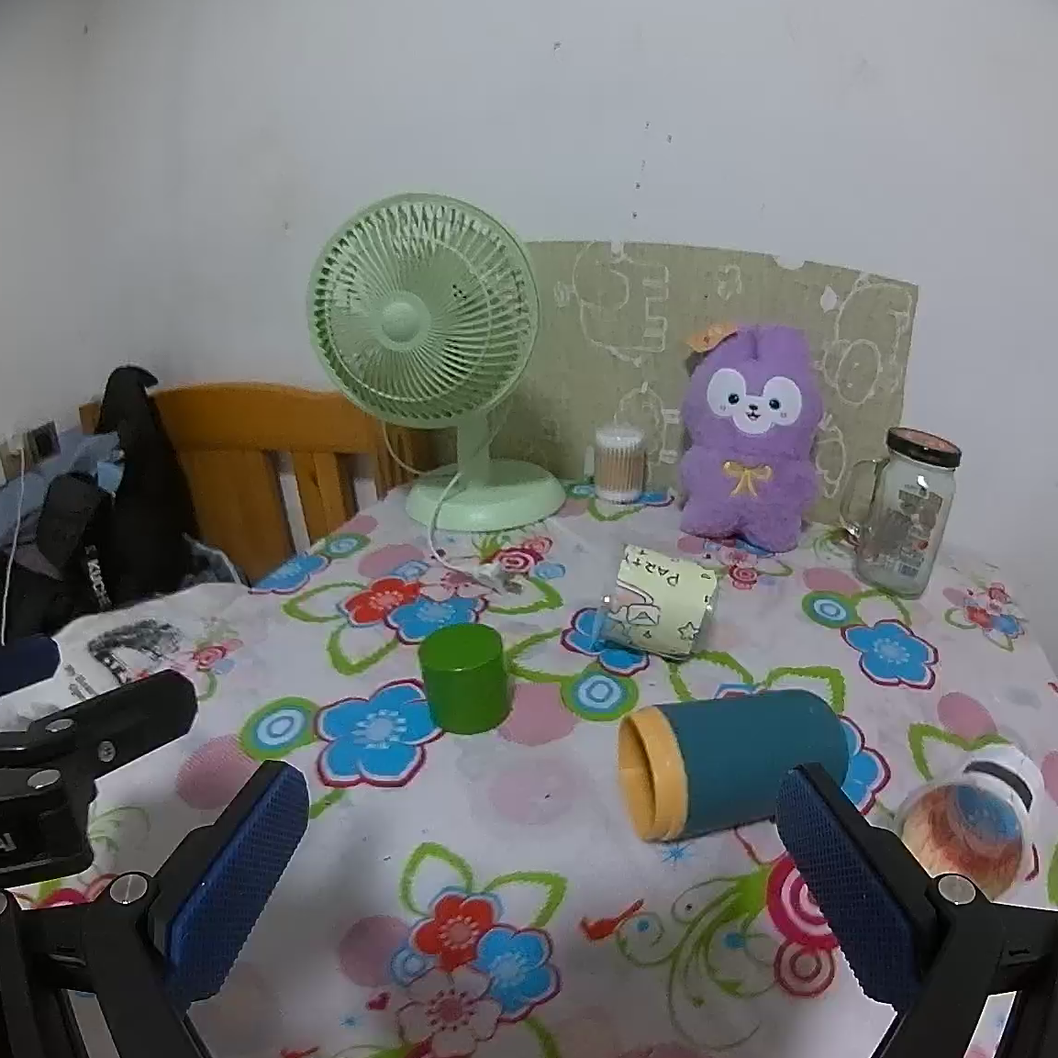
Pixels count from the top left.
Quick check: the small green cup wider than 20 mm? Yes.
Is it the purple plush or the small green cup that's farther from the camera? The purple plush.
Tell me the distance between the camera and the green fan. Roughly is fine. Approximately 404 mm.
